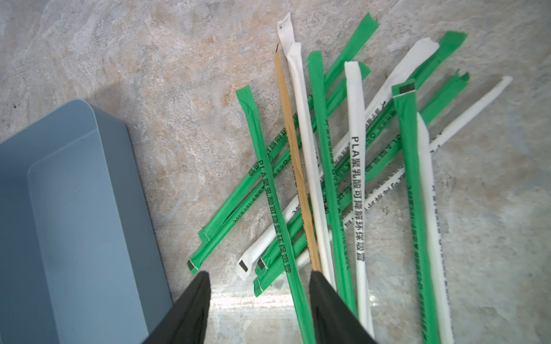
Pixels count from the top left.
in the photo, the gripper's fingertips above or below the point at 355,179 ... below
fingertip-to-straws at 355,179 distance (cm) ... 10
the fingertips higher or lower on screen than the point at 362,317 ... higher
